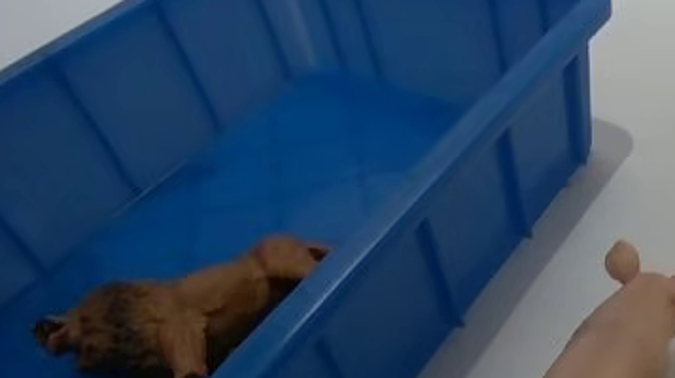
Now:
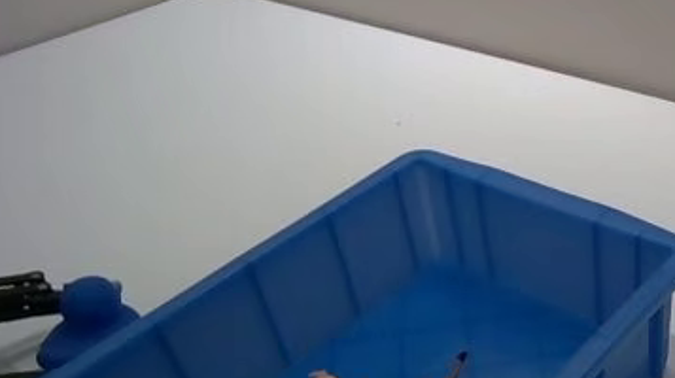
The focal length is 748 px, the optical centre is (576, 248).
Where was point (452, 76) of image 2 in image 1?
out of view
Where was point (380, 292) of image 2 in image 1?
[246, 104]
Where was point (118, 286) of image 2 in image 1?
out of view
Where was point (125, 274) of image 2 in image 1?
out of view
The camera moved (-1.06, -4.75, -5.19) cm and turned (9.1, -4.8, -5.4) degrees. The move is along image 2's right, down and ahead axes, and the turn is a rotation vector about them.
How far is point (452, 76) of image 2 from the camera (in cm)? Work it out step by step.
Match in image 1: out of view, so can't triangulate
Depth ~ 64.9 cm
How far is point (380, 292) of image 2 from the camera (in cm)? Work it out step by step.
Match in image 1: (246, 104)
Lens distortion: small
Without the rotation = (246, 104) rotated by (-9.1, 4.8, 5.4) degrees = (333, 201)
Parallax in y = 201 - 292 = -91 px
Pixels from centre = 201 - 248 = -47 px
Depth = (focal length * move down - pixels from centre * move ahead) / parallax = (748 * (-4.75) - (-47) * (-5.19)) / (-91) = (-3553 - 243.93) / (-91) = -3796.93 / (-91) = 41.7 cm
